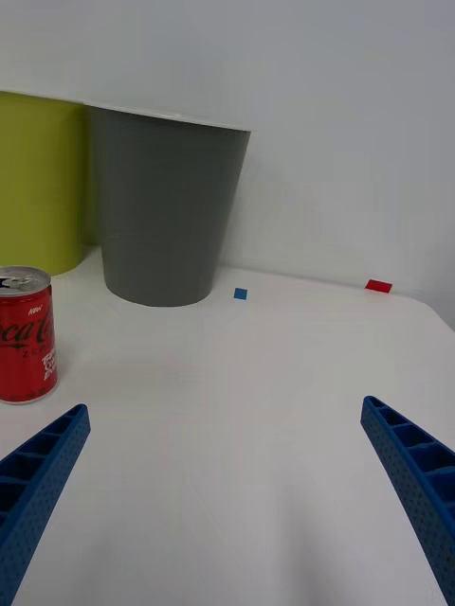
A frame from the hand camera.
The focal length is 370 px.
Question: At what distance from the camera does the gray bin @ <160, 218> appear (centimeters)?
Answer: 43.1cm.

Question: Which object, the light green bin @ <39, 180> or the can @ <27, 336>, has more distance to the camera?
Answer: The light green bin.

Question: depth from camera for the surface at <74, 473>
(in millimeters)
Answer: 258mm.

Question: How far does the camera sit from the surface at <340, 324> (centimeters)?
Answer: 53.2cm.

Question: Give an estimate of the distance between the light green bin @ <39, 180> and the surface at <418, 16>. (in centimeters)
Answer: 52.9cm.

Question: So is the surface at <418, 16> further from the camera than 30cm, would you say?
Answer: Yes.

